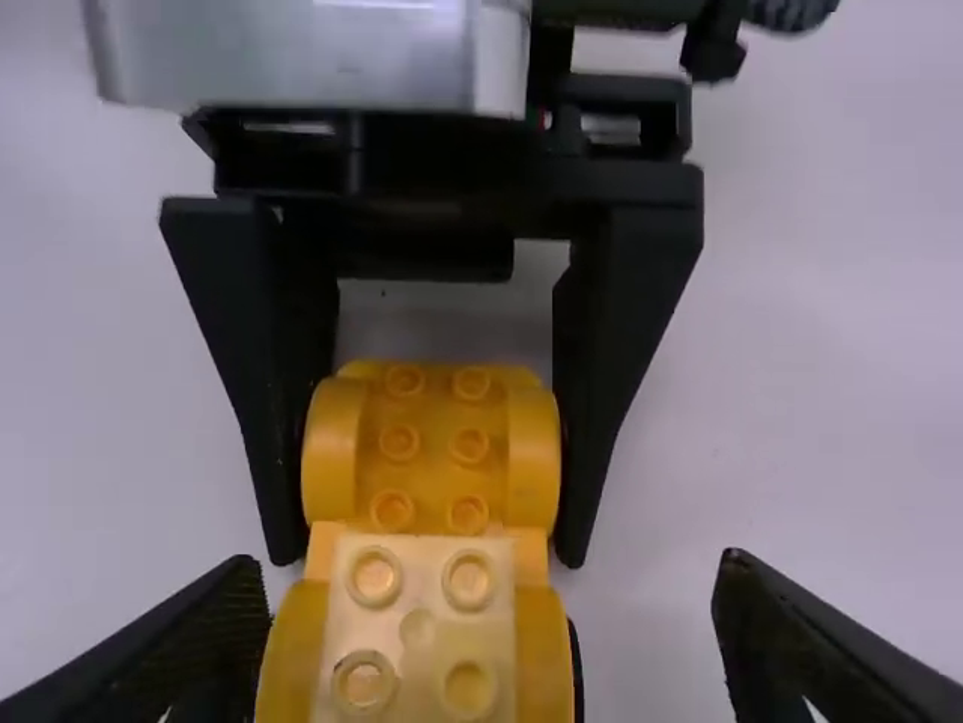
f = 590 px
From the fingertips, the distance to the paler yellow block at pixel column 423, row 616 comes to 1.2 cm.
